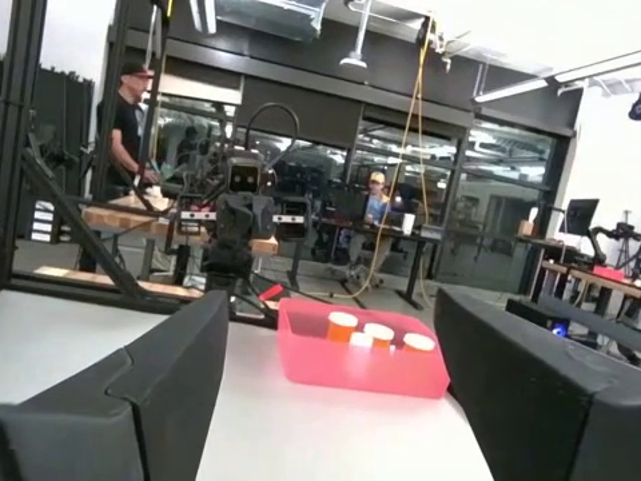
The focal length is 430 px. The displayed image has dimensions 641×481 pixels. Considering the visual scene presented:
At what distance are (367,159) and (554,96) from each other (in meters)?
2.06

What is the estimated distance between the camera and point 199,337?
8.3 cm

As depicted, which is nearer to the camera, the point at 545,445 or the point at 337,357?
the point at 545,445

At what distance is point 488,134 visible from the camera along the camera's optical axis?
14.784ft

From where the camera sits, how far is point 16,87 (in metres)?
0.66

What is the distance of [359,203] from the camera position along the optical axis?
3967 mm

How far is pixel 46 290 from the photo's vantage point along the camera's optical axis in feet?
2.47

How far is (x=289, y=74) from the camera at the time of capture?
4019 mm

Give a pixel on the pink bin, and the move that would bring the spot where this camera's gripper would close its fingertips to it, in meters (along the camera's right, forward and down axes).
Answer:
(329,364), offset (0.005, 0.494, 0.152)

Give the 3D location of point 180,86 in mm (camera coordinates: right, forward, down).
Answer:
(-1255, 3861, -1385)

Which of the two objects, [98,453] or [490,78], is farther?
[490,78]

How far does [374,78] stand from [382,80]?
0.276 ft

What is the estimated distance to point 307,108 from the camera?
407.2 centimetres

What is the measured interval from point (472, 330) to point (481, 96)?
4838 millimetres

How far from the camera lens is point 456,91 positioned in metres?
4.42

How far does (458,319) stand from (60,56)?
3.90 m

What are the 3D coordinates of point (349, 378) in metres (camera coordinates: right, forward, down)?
(0.039, 0.607, 0.192)
